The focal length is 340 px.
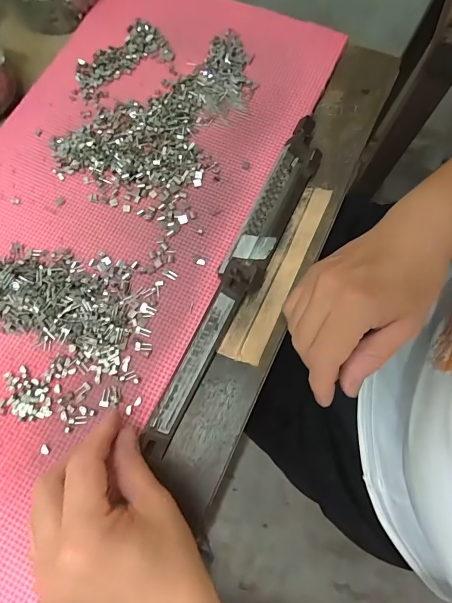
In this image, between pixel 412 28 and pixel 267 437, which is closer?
pixel 267 437

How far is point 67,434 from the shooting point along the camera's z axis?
0.256 meters

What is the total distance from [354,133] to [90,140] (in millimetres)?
259

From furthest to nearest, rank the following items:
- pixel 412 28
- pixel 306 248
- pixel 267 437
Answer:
pixel 412 28, pixel 267 437, pixel 306 248

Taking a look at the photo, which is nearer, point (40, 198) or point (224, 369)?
point (224, 369)

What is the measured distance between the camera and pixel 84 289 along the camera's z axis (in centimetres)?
27.9

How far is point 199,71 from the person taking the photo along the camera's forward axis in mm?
338

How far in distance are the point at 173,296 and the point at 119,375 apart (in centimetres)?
7.4

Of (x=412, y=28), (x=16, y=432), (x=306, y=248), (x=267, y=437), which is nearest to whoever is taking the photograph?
(x=16, y=432)

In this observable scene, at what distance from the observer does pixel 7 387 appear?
0.867 feet

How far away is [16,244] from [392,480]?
0.390 meters

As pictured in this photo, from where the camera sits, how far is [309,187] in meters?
0.315

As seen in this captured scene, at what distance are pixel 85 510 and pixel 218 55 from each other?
0.396m

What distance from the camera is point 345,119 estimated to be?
0.338 meters

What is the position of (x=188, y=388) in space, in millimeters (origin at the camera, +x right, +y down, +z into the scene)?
(-28, 65, 261)

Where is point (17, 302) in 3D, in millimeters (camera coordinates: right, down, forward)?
(-164, 0, 272)

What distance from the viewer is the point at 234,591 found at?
0.841m

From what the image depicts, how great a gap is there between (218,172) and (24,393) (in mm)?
242

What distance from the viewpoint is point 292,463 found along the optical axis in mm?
427

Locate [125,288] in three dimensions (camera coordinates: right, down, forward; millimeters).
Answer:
(-82, -11, 282)

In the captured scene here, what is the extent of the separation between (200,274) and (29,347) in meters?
0.148

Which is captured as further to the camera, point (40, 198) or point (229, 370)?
point (40, 198)

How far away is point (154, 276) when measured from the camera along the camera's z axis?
286 mm
